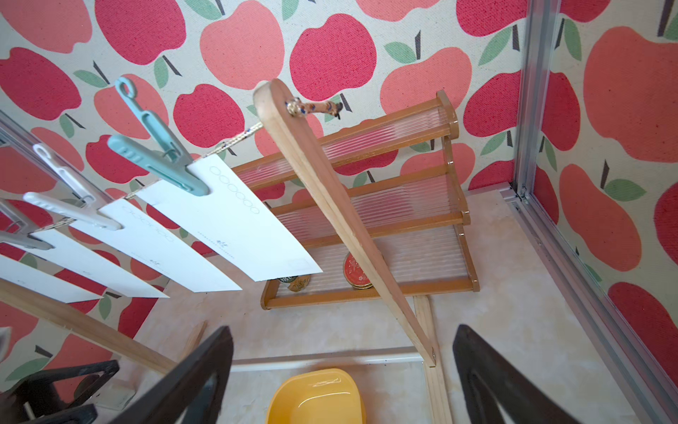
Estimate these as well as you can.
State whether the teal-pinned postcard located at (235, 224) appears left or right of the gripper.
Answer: Left
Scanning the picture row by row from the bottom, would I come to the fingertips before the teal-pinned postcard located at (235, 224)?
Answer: Yes
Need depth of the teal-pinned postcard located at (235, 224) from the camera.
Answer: Around 207 mm
